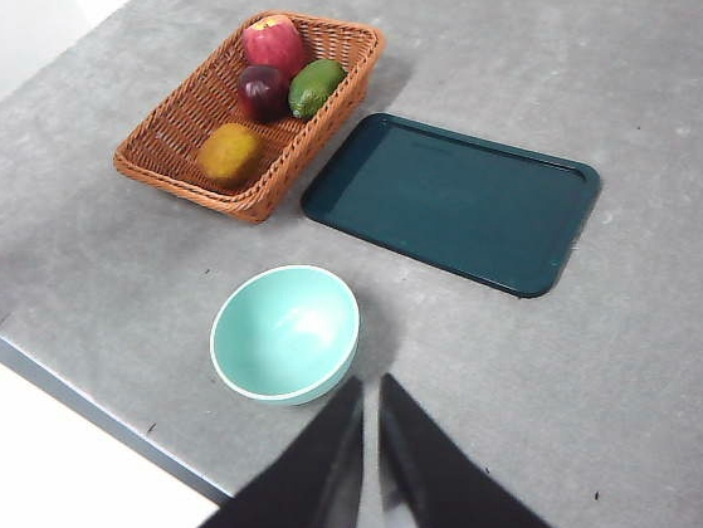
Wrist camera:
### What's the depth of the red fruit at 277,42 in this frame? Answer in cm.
Approximately 64.5 cm

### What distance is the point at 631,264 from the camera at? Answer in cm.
Approximately 48.2 cm

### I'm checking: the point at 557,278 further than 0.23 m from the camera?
Yes

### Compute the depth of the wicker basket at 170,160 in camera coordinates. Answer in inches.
Approximately 25.3 in

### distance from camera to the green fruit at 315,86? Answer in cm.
Approximately 61.1 cm

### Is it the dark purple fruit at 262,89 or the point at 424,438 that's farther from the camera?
The dark purple fruit at 262,89

